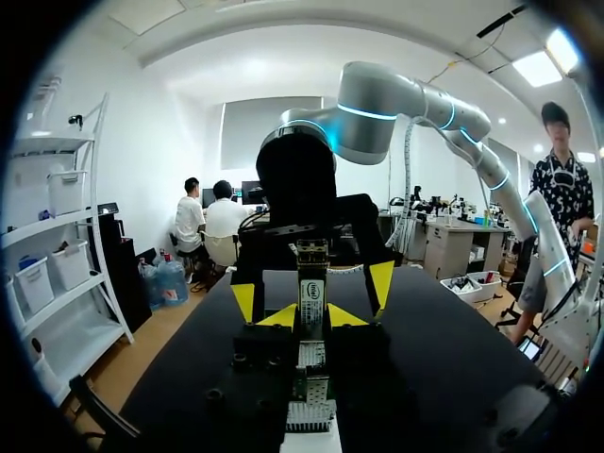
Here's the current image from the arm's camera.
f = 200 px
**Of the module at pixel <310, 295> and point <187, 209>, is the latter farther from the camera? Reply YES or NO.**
YES.

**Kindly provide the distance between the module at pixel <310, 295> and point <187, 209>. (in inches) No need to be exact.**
90 in.

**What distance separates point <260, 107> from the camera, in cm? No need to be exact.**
266 cm.

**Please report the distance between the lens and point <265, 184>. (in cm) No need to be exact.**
17 cm.

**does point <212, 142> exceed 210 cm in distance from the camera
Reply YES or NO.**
YES.

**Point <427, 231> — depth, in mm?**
1862 mm.

